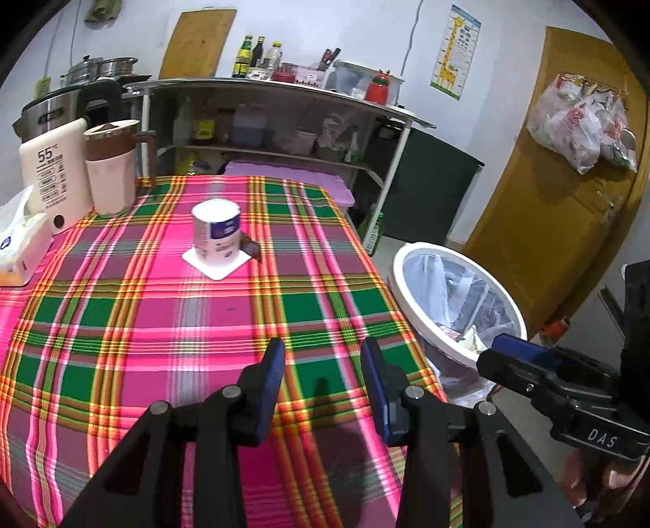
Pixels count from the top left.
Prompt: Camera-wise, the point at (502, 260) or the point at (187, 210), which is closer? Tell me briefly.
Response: The point at (187, 210), by the look of it.

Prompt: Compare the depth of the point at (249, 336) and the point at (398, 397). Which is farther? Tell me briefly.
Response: Looks like the point at (249, 336).

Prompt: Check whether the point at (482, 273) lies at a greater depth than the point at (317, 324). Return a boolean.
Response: true

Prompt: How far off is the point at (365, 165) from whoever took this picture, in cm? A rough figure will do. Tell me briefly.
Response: Its depth is about 117 cm.

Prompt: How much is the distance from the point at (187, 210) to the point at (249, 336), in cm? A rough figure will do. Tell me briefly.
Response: The distance is about 23 cm.

